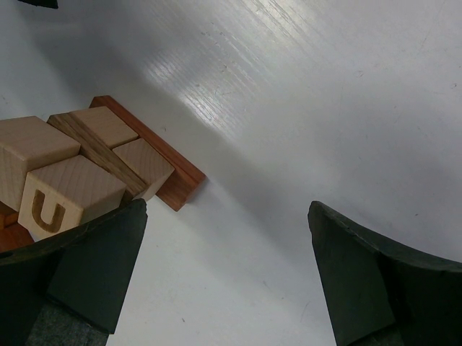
As a shutter curtain closes across the frame starting from the right, which is hidden last, the marked tan cube @ 68,192 or the light tan cube @ 138,155?
The marked tan cube.
Would it be a mistake to describe the marked tan cube @ 68,192 as being to the left of the light tan cube @ 138,155 in this photo?
No.
